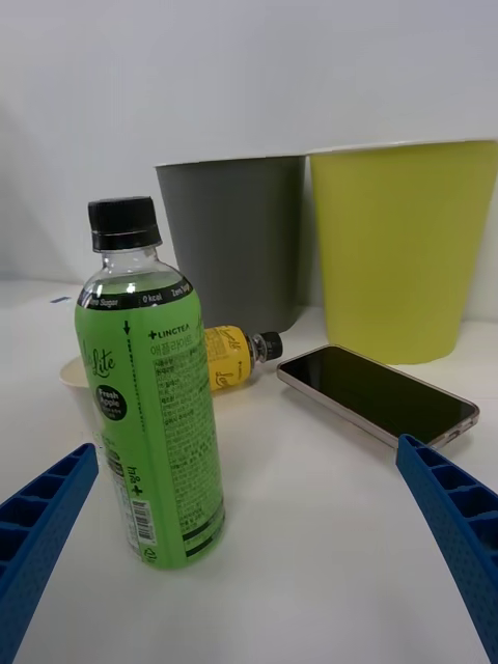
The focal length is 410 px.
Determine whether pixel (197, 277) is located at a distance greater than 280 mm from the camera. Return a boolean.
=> true
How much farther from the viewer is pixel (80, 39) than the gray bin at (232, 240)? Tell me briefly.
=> The gap is 181 mm.
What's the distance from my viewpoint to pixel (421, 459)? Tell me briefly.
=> About 132 mm.
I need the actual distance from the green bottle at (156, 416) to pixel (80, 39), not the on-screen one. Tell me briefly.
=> I get 748 mm.
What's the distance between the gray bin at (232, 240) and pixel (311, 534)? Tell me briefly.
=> Roughly 340 mm in a straight line.
